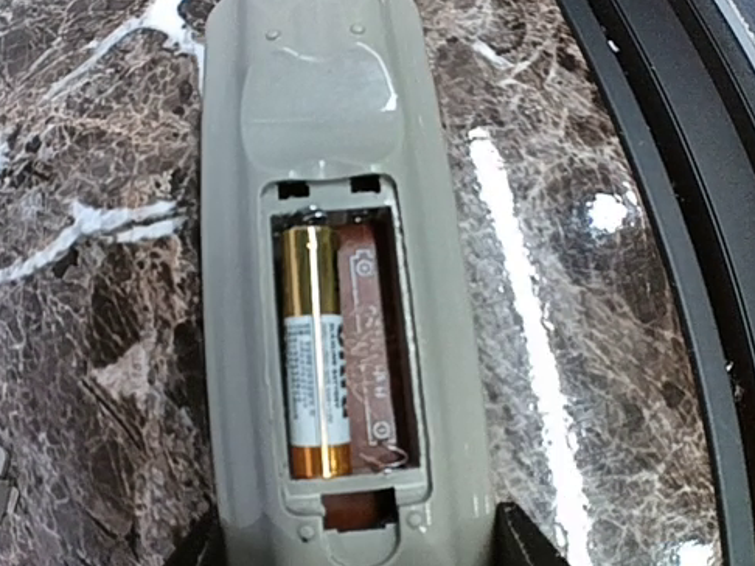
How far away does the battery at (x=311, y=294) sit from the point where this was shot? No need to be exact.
about 9 centimeters
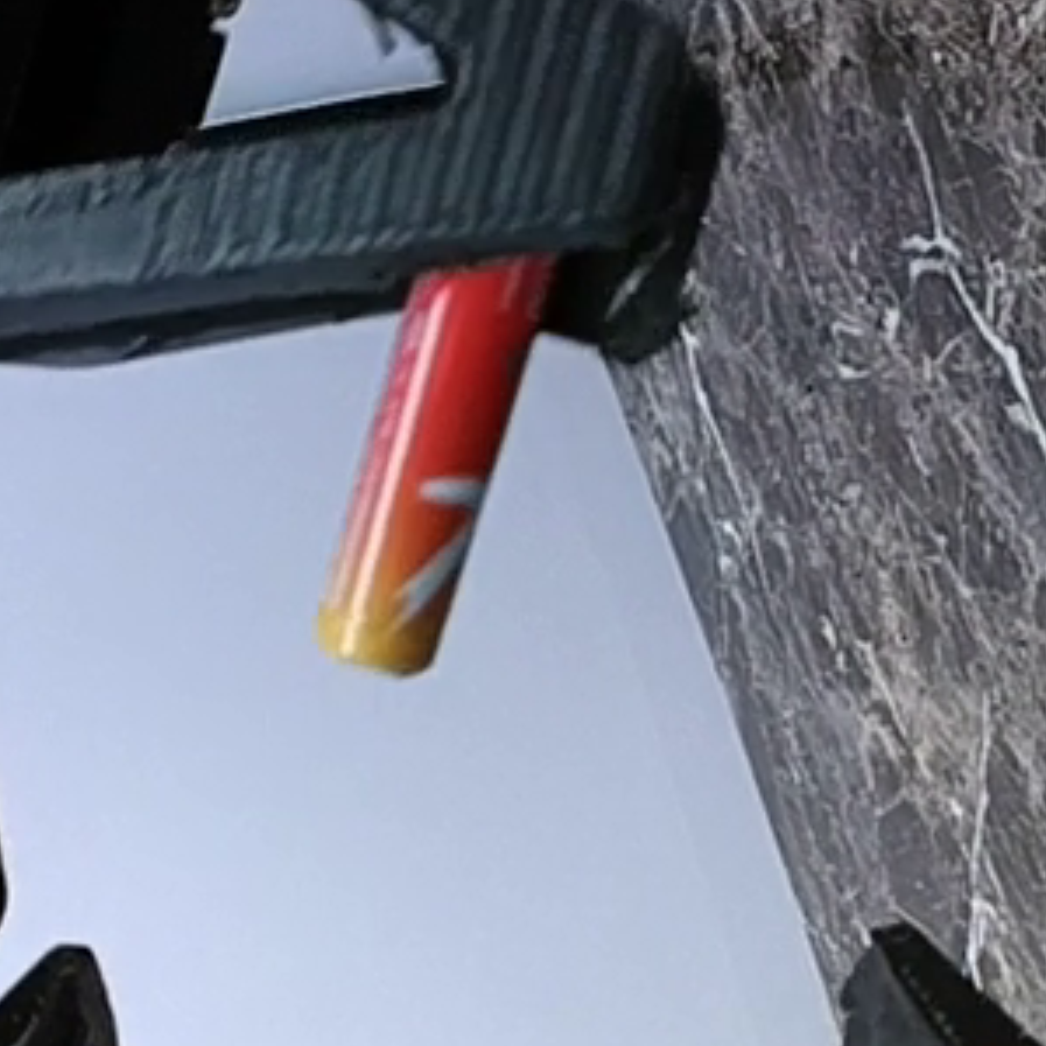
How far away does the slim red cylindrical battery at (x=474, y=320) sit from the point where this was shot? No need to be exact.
about 8 centimeters
